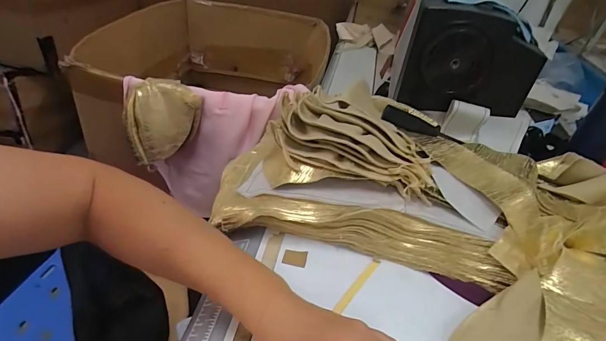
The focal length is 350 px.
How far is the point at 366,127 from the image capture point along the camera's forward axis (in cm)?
42.0

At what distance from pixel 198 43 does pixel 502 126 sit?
3.193 feet

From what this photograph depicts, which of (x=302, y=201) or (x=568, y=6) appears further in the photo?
(x=568, y=6)

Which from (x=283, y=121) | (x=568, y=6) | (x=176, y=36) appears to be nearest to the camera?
(x=283, y=121)

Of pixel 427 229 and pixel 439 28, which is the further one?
pixel 439 28

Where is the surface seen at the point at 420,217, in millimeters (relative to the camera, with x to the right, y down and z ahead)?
(129, 52, 382)

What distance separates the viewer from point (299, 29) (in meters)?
1.152

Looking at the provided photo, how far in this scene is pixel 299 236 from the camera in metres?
0.396

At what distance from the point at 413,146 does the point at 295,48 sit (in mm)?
886

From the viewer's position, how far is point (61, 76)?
127.2cm

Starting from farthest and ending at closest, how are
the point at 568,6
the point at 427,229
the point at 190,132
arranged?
the point at 568,6 > the point at 190,132 > the point at 427,229

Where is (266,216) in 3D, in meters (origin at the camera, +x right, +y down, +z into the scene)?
(-0.039, 0.050, 0.376)

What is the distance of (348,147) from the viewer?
0.401 meters

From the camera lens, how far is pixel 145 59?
1.096 meters

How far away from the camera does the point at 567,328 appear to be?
11.58 inches

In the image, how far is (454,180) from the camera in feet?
1.333

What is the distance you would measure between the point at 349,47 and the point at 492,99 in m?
0.562

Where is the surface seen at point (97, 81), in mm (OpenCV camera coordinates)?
(-387, -167, 653)

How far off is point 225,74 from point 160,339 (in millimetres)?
929

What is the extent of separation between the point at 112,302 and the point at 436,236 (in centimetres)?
47.8

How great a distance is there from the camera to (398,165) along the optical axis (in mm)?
400

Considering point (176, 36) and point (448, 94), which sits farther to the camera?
point (176, 36)

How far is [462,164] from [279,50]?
890 millimetres
